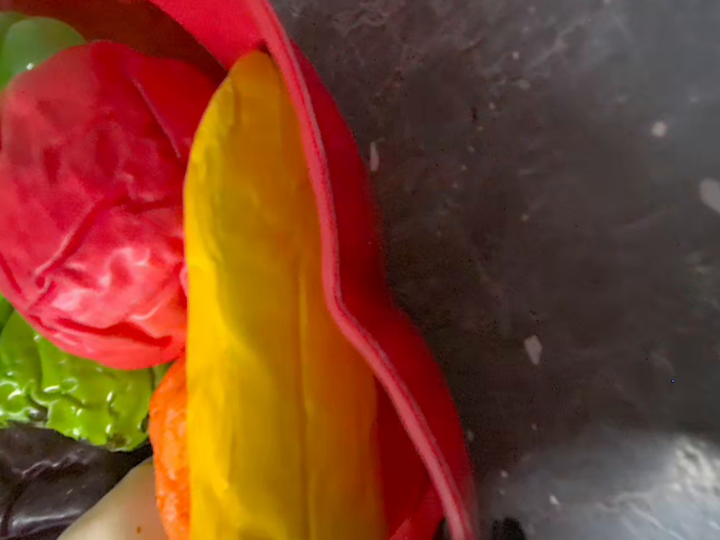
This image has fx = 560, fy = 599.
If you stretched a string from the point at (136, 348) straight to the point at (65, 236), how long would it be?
approximately 24 millimetres
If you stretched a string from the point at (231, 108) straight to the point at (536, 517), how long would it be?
approximately 107 millimetres
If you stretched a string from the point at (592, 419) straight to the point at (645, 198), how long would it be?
approximately 47 millimetres
